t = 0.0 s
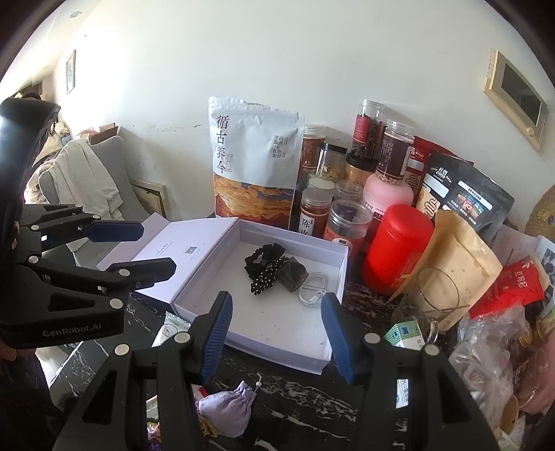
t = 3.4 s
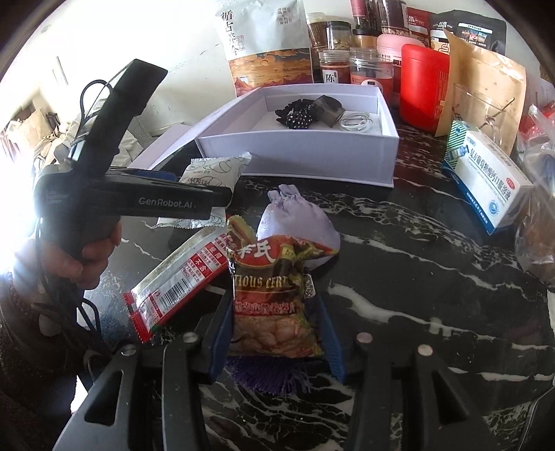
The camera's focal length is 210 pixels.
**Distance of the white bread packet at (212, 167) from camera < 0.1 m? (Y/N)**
N.

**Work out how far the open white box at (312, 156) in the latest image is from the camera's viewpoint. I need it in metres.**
Looks like 0.206 m.

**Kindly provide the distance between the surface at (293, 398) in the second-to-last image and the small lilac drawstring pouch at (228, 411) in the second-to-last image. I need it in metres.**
Straight line: 0.093 m.

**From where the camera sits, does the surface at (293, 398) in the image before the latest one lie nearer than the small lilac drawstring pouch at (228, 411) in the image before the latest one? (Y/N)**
N.

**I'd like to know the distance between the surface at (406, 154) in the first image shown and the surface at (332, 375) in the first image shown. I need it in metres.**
Approximately 0.389 m.

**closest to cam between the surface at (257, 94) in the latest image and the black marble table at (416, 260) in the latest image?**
The black marble table at (416, 260) in the latest image is nearer the lens.

